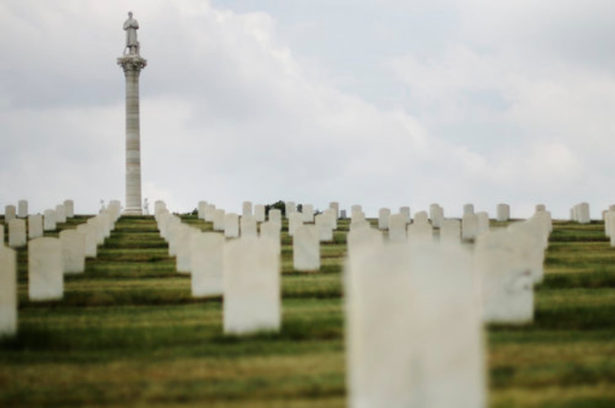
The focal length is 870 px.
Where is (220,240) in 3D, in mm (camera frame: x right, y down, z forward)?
(-1676, 706, 16766)

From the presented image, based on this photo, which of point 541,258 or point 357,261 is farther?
point 541,258

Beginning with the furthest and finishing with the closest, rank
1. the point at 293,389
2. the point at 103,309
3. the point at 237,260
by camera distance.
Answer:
the point at 103,309
the point at 237,260
the point at 293,389

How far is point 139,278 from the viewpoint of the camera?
21109 millimetres

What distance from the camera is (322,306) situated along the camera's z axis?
14930 mm

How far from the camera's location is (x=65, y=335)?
1305cm

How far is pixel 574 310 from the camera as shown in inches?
551

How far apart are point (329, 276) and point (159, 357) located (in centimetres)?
894

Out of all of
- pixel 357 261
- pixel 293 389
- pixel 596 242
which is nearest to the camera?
pixel 357 261

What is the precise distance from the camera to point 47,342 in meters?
12.7

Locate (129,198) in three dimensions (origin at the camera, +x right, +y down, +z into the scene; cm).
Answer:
(-1064, -33, 5184)

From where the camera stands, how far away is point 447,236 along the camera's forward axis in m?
23.3

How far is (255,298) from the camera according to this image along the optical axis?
40.2ft

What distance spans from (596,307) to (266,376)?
723 centimetres

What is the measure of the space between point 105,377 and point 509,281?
603cm

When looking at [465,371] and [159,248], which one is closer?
[465,371]

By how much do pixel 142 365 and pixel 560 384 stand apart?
15.8ft

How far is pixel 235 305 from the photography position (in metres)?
12.2

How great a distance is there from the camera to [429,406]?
7.00 meters

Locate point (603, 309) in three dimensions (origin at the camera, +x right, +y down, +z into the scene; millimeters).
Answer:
(4857, 1731, 14234)

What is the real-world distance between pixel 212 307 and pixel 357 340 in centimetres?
900

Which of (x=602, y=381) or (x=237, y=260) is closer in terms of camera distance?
(x=602, y=381)

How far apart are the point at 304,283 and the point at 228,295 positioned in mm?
6042
